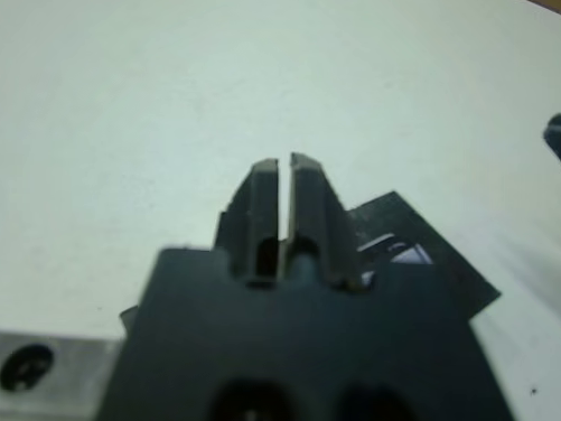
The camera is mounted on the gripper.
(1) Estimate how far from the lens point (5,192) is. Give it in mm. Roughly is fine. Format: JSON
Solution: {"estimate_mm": 152}
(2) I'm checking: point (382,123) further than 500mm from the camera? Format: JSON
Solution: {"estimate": false}
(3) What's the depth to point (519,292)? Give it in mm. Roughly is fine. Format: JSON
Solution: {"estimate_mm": 145}
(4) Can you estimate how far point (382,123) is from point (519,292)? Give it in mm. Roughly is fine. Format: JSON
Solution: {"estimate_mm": 130}
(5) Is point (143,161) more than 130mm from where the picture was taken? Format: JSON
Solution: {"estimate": true}
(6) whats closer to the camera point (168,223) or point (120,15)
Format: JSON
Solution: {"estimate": "point (168,223)"}
